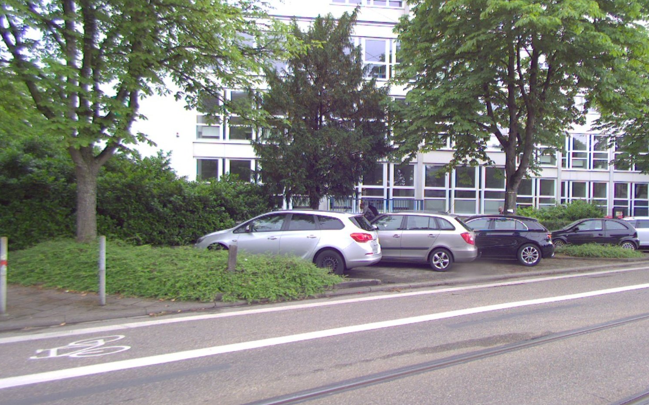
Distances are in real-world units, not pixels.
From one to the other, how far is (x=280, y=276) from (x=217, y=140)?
58.1 feet

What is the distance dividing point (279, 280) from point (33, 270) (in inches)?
180

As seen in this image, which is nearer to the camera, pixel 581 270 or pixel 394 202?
pixel 581 270

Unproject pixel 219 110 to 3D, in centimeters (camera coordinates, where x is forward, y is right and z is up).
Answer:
(1140, -269, 229)

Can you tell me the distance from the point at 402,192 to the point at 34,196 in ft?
66.7

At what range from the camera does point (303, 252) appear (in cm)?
958

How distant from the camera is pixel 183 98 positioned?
1017 cm

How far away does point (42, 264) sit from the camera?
8.39 metres

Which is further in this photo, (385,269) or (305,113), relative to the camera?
(305,113)

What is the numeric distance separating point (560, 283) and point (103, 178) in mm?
12420

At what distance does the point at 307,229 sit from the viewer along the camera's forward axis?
9622 mm

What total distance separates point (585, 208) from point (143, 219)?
2532cm

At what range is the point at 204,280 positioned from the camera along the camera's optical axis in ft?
24.5

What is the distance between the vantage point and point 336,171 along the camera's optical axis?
50.4 feet

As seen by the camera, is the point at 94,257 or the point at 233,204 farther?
the point at 233,204

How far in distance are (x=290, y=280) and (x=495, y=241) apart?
7146 millimetres

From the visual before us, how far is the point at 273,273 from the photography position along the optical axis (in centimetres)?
797

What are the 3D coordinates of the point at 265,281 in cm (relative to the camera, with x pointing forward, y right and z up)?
(775, -104, -137)

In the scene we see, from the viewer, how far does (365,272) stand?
9948 millimetres

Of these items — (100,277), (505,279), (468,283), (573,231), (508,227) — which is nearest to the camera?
(100,277)

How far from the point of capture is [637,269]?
1071 cm

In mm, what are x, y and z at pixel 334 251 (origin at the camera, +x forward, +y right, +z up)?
(9367, 224, -1041)

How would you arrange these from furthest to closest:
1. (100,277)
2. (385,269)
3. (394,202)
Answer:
(394,202) → (385,269) → (100,277)
